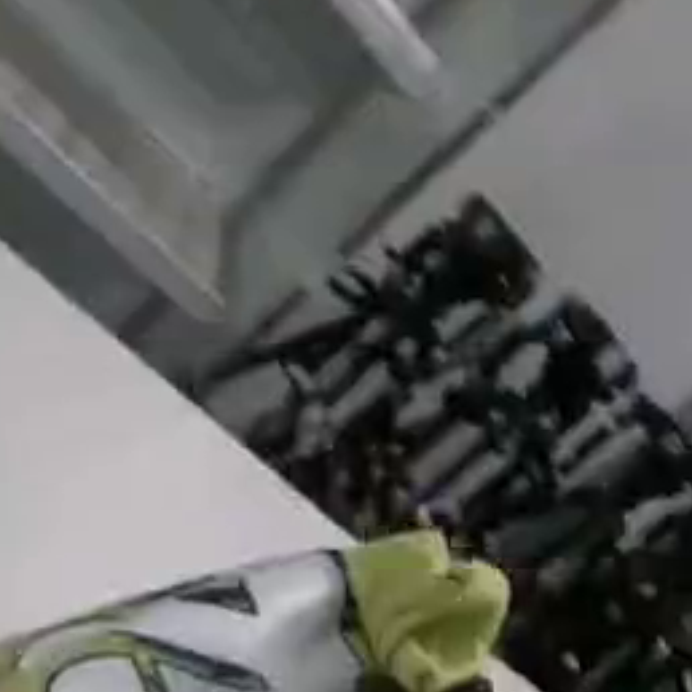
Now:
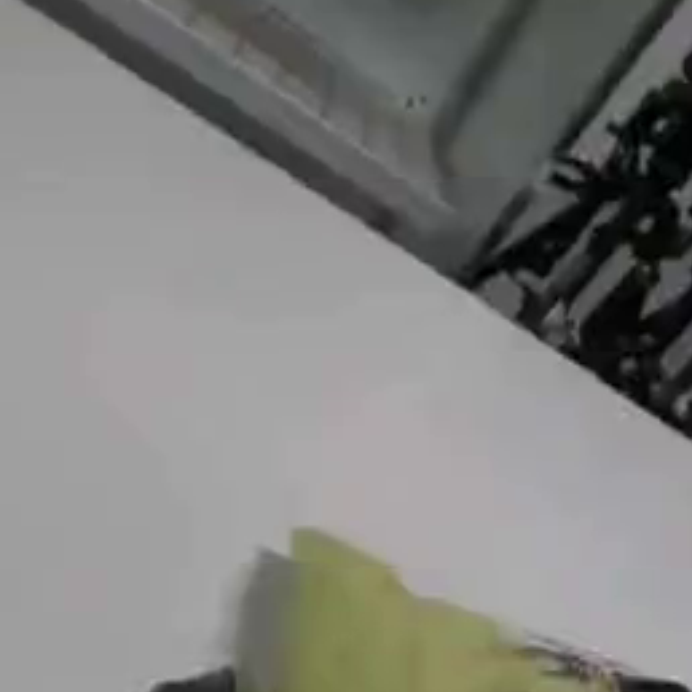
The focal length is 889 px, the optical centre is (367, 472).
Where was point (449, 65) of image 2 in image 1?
[250, 160]
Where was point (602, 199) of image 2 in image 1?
[372, 315]
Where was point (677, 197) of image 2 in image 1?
[438, 326]
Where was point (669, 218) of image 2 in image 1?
[428, 344]
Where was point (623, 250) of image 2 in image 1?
[381, 367]
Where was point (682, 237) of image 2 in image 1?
[436, 364]
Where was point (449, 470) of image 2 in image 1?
[108, 587]
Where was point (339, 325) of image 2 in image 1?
[30, 425]
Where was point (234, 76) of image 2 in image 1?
[18, 129]
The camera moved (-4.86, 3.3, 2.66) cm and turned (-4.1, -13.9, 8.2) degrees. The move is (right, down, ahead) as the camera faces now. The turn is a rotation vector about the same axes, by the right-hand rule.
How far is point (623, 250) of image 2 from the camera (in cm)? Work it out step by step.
Same point in image 1: (381, 367)
Lens distortion: small
With the camera's turn undone = (381, 367) rotated by (4.1, 13.9, -8.2) degrees = (582, 280)
Disparity in x = 582 - 623 = -41 px
Pixels from centre = 582 - 367 = 215 px
Depth = (focal length * move right - pixels from centre * move ahead) / disparity = (889 * (-4.86) - 215 * 2.66) / (-41) = (-4320.54 - 571.9) / (-41) = -4892.44 / (-41) = 119.3 cm
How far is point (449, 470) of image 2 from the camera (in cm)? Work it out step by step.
Same point in image 1: (108, 587)
Lens distortion: small
With the camera's turn undone = (108, 587) rotated by (4.1, 13.9, -8.2) degrees = (345, 539)
Disparity in x = 345 - 449 = -104 px
Pixels from centre = 345 - 367 = -22 px
Depth = (focal length * move right - pixels from centre * move ahead) / disparity = (889 * (-4.86) - (-22) * 2.66) / (-104) = (-4320.54 - (-58.52)) / (-104) = -4262.02 / (-104) = 41.0 cm
